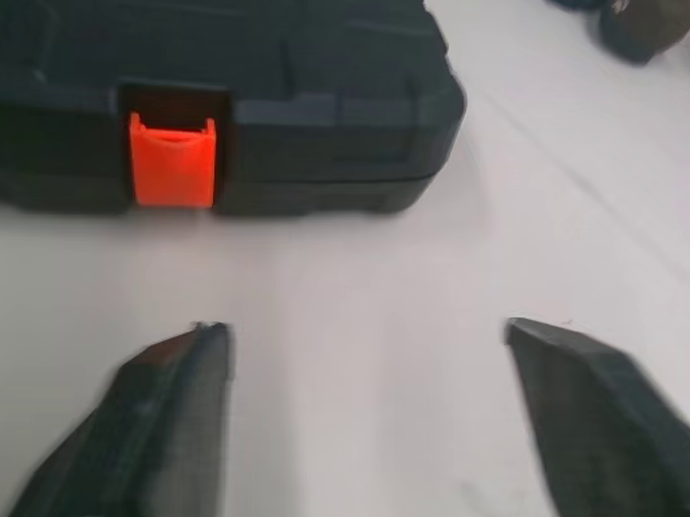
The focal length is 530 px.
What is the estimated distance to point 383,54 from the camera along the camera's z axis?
222mm

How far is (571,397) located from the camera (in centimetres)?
7.7

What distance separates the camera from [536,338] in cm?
9.0

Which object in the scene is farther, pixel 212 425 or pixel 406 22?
pixel 406 22

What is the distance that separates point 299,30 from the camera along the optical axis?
0.214m

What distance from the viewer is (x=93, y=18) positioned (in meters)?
0.185

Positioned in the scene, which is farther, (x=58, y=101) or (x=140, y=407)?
(x=58, y=101)

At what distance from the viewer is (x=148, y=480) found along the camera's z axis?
56mm

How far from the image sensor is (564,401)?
7.9 cm

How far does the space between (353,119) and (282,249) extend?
0.204 ft

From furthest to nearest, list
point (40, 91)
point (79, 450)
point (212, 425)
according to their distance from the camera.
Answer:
point (40, 91) > point (212, 425) > point (79, 450)

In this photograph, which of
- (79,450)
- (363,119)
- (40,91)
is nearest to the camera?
(79,450)

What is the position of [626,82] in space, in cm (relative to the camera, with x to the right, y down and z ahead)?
(22.4, -14.0, 42.7)

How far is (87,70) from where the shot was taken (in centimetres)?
17.0

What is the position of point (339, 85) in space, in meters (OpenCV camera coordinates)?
(-0.002, -0.066, 0.204)

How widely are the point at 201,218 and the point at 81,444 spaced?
17.0 centimetres

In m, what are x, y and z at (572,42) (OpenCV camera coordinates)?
(0.187, -0.178, 0.442)

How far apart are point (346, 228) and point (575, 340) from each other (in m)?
0.167

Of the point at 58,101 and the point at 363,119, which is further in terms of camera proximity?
the point at 363,119

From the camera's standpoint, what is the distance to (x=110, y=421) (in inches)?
2.43

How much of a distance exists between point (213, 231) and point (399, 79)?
9.8cm

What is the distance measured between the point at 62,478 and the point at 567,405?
0.068 metres

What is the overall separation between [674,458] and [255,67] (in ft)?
0.580
